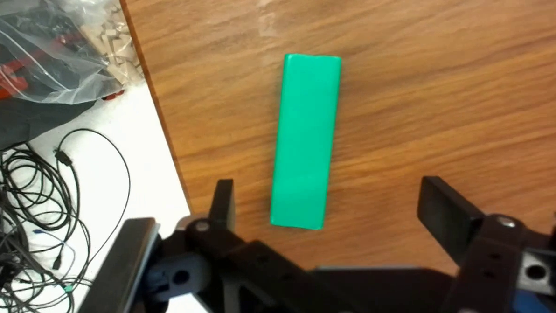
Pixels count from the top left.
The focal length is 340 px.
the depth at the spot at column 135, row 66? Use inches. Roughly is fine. Looks like 38 inches.
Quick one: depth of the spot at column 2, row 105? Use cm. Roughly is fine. About 90 centimetres from the camera.
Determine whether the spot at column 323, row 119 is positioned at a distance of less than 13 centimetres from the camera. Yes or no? no
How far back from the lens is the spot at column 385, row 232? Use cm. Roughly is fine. Close to 22 centimetres.
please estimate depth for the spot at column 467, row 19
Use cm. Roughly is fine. It's roughly 19 centimetres from the lens.
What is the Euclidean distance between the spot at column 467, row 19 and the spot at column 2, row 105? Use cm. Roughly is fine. 109 centimetres
